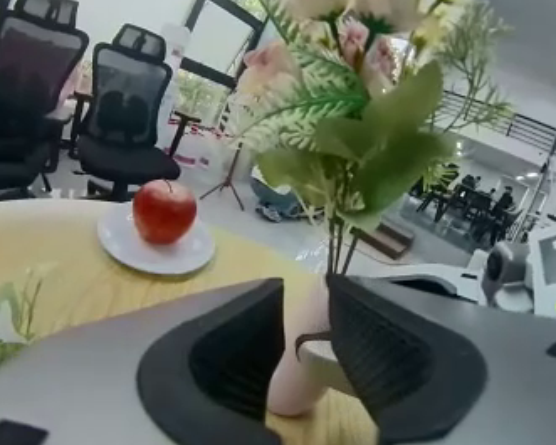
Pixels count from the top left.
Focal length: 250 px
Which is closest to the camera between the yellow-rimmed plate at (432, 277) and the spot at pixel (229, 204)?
This image doesn't seem to have a yellow-rimmed plate in it.

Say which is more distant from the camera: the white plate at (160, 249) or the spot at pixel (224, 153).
The spot at pixel (224, 153) is farther.

